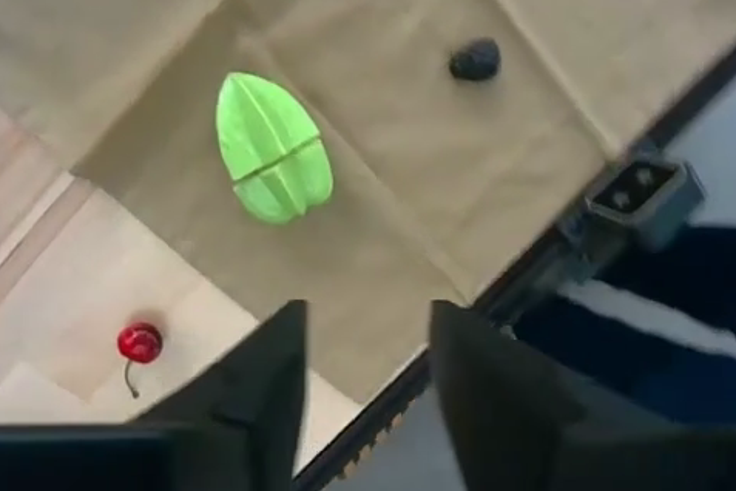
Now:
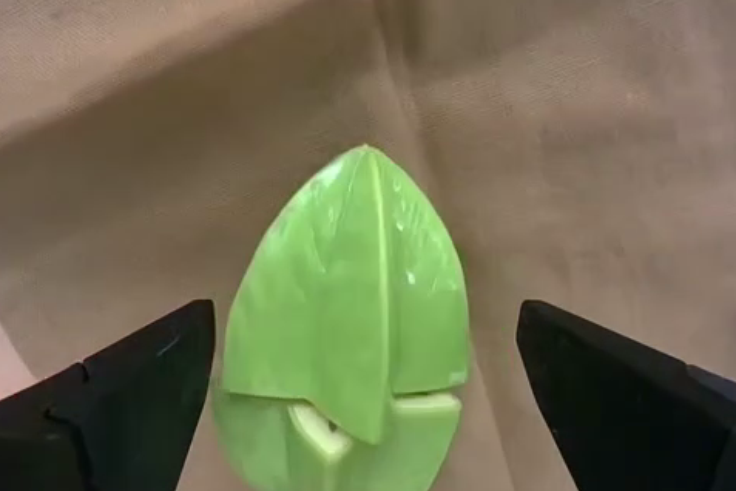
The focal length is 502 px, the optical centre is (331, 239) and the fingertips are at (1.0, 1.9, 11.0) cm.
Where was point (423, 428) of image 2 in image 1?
[311, 154]
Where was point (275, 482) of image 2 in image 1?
[275, 209]
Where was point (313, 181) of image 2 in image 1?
[221, 94]
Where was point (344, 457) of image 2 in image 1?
[284, 173]
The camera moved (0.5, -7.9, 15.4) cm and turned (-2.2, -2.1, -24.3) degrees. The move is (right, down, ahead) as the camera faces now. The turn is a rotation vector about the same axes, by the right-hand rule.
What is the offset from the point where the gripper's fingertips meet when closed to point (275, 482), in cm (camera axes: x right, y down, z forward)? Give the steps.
Match in image 1: (275, 209)
Lens distortion: small
Without the rotation = (275, 209) rotated by (2.2, 2.1, 24.3) degrees = (314, 174)
Parallax in y = 174 - 482 = -308 px
Pixels from centre = 174 - 239 = -65 px
Depth = (focal length * move down - pixels from centre * move ahead) / parallax = (502 * (-7.9) - (-65) * 15.4) / (-308) = (-3965.8 - (-1001)) / (-308) = -2964.8 / (-308) = 9.6 cm
Right of the camera = (x - centre x) * depth / focal length = (275 - 331) * 9.6 / 502 = -1.1 cm
Down from the camera = (y - centre y) * depth / focal length = (482 - 239) * 9.6 / 502 = 4.6 cm
Offset = (right, down, depth) - fingertips = (-1.1, 4.6, 9.6) - (1.0, 1.9, 11.0) = (-2.1, 2.7, -1.4) cm
Between the fingers? no
